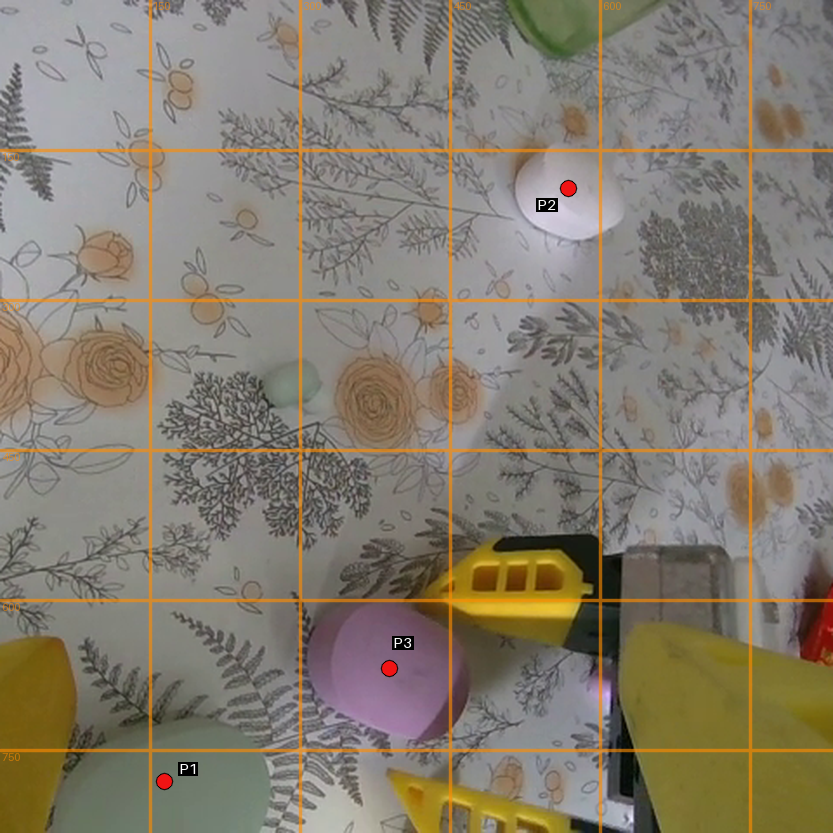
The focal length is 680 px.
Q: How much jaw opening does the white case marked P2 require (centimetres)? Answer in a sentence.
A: The true width of the white case marked P2 is 4.8cm.
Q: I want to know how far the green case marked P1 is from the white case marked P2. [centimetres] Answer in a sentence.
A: The distance from the green case marked P1 to the white case marked P2 is 30.3cm.
